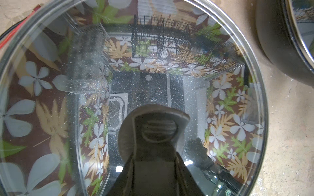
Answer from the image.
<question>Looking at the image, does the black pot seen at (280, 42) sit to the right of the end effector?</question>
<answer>Yes.</answer>
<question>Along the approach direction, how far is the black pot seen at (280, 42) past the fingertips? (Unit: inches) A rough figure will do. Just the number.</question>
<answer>5</answer>
